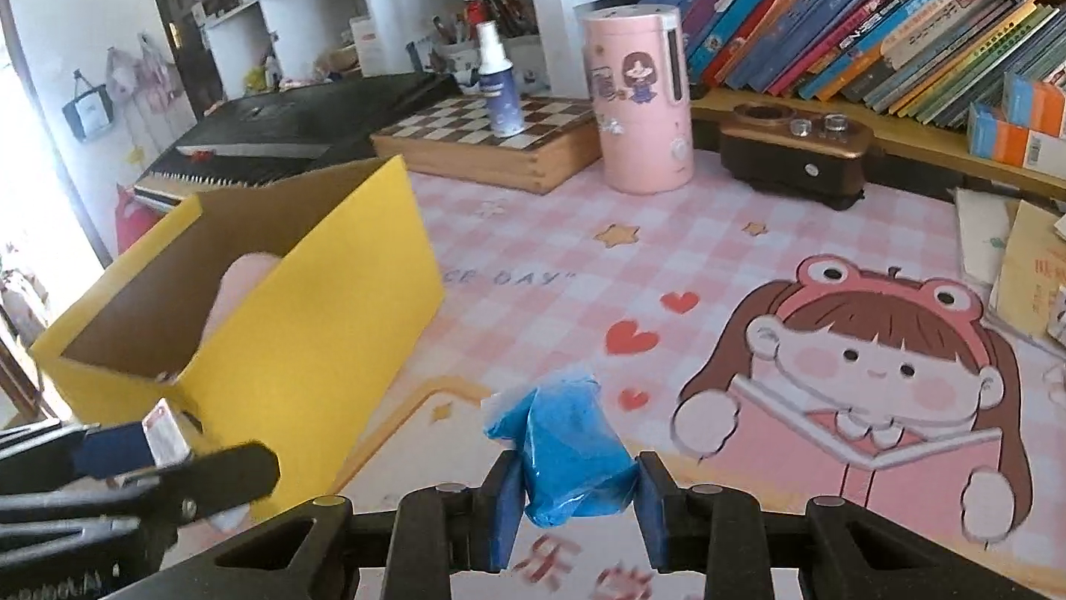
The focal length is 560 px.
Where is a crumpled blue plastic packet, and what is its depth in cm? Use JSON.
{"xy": [570, 456], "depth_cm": 13.2}
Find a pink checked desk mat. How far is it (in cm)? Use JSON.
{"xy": [566, 254], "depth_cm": 43.2}
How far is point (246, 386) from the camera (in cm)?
22.7
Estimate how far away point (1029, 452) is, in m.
0.224
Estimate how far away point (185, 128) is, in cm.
198.7
